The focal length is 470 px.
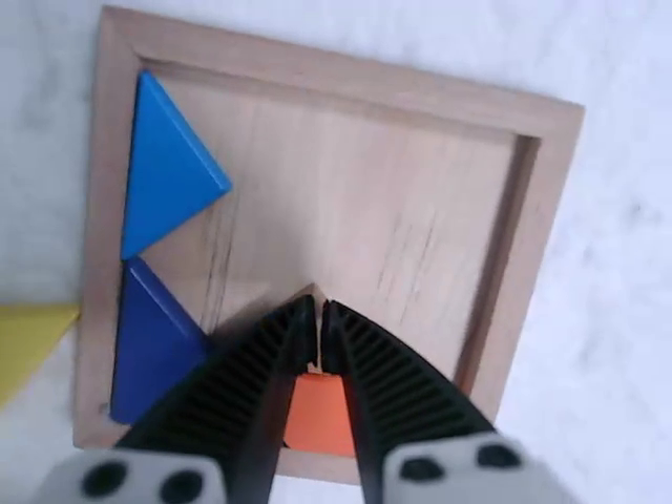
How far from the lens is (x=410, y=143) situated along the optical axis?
0.424ft

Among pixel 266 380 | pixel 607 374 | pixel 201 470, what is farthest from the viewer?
pixel 607 374

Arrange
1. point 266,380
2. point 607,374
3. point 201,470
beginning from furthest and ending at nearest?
1. point 607,374
2. point 266,380
3. point 201,470

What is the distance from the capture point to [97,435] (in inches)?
5.41

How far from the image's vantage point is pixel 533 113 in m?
0.126

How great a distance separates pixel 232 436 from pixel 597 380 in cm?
11.9

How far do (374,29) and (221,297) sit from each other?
84mm

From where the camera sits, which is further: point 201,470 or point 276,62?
point 276,62

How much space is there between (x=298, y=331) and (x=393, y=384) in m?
0.031

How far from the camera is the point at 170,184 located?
122mm

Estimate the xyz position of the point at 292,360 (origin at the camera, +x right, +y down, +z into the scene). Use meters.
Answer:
(-0.013, 0.026, 0.114)

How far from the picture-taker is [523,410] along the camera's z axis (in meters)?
0.150

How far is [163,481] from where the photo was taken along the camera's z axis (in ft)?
0.234

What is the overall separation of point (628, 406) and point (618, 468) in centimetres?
2.3

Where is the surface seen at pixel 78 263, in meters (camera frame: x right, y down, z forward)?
(-0.076, 0.003, 0.134)

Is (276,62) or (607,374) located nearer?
(276,62)

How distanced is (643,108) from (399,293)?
8.6cm

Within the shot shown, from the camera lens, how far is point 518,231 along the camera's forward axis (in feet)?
0.435

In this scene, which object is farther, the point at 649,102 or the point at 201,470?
the point at 649,102

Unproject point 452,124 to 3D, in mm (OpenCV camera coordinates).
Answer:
(28, -35, 128)

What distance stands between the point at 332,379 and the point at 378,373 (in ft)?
0.124

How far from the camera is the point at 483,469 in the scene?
0.074m

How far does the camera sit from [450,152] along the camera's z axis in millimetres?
130
